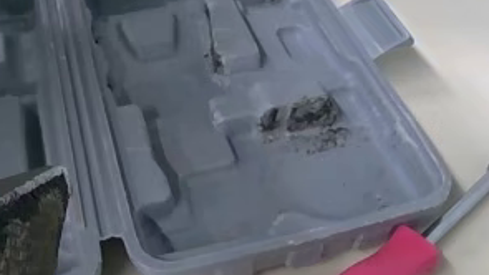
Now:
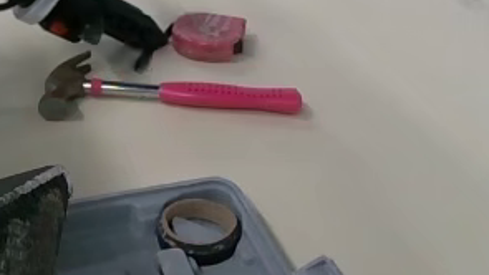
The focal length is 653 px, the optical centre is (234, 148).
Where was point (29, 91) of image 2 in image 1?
out of view
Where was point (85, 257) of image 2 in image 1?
[134, 1]
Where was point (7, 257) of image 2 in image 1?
on the gripper
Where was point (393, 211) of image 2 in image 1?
out of view
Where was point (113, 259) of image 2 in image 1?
[161, 2]
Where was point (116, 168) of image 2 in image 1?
out of view
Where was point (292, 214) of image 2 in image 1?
out of view
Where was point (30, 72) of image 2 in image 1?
out of view
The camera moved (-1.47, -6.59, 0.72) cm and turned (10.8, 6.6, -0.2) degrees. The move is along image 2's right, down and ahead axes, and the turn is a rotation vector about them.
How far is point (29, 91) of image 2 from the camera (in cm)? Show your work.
In image 1: out of view, so can't triangulate
Estimated depth ≈ 45.6 cm
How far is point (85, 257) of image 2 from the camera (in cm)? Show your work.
In image 1: (134, 1)
Lens distortion: small
Without the rotation = (134, 1) rotated by (-10.8, -6.6, 0.2) degrees = (59, 124)
Shift in y = 124 - 257 = -133 px
Pixels from centre = 124 - 148 = -24 px
Depth = (focal length · move down - pixels from centre · move ahead) / shift = (653 · (-6.59) - (-24) · 0.72) / (-133) = (-4303.27 - (-17.28)) / (-133) = -4285.99 / (-133) = 32.2 cm
